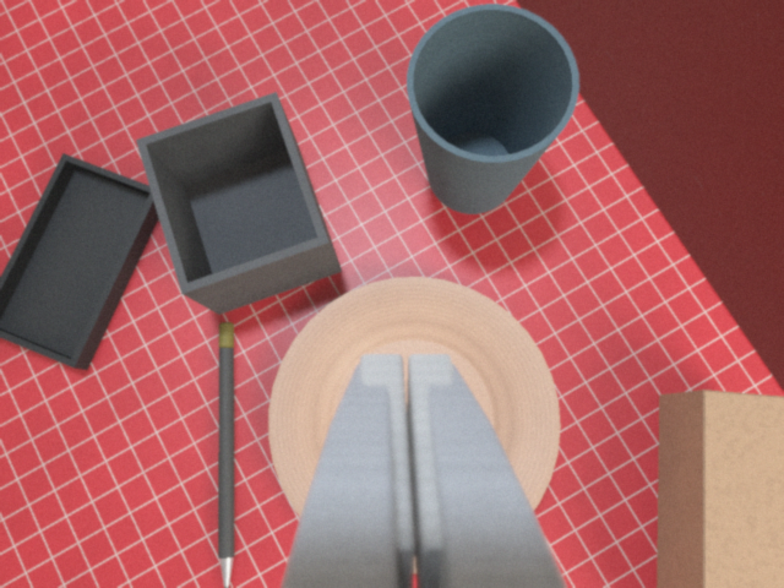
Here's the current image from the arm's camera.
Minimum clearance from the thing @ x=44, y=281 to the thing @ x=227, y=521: 6.3 cm
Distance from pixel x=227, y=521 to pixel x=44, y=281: 18.0 cm
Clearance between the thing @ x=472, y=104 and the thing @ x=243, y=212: 6.0 cm
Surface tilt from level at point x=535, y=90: 84 degrees
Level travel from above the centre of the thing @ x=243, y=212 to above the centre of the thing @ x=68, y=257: 10.9 cm
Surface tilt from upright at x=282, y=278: 0 degrees
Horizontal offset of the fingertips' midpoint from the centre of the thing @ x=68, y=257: 21.8 cm
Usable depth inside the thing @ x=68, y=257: 1.3 cm
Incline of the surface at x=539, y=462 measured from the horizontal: 12 degrees
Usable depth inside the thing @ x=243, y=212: 6.1 cm
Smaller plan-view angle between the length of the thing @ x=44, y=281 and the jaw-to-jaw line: 68 degrees
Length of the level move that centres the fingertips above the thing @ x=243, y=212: 14.4 cm
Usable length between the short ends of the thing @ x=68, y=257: 10.6 cm
